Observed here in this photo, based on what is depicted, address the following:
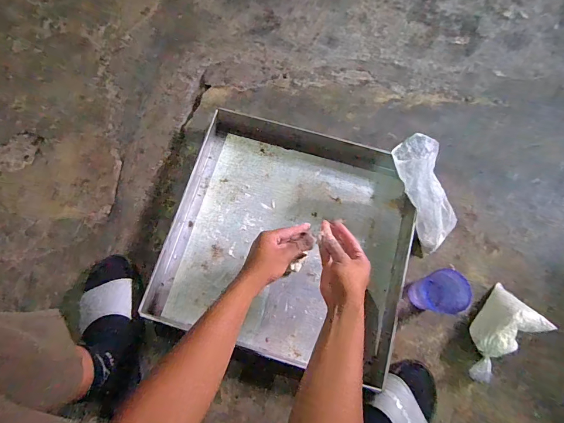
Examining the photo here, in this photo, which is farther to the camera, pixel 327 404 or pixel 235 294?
pixel 235 294

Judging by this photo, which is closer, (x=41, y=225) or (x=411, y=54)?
(x=41, y=225)

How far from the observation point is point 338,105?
2.683 feet

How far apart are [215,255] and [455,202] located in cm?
52.5

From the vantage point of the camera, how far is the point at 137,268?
0.680 m

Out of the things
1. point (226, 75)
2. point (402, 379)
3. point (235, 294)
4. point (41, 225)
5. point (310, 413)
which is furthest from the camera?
point (226, 75)

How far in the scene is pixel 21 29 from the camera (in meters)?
0.823

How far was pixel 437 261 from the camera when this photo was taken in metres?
0.733

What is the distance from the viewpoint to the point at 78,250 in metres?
0.698

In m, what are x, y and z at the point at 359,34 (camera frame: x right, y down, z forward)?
(0.191, -0.439, 0.885)

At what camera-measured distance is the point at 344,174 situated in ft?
2.548

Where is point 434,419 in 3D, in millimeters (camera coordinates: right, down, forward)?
(275, 377, 656)

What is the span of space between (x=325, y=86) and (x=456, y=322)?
1.886ft

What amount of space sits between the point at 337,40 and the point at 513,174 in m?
0.509

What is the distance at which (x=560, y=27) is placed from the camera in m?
0.921

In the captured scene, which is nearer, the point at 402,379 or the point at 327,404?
the point at 327,404

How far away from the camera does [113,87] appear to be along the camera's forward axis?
0.800 m

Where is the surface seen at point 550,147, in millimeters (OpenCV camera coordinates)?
(596, -143, 825)

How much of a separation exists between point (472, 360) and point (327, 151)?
1.620 feet

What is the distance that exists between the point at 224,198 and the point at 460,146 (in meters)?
0.535

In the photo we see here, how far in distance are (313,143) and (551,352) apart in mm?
618

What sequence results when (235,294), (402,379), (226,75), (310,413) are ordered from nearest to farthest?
1. (310,413)
2. (235,294)
3. (402,379)
4. (226,75)

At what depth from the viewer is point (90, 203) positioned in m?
0.720
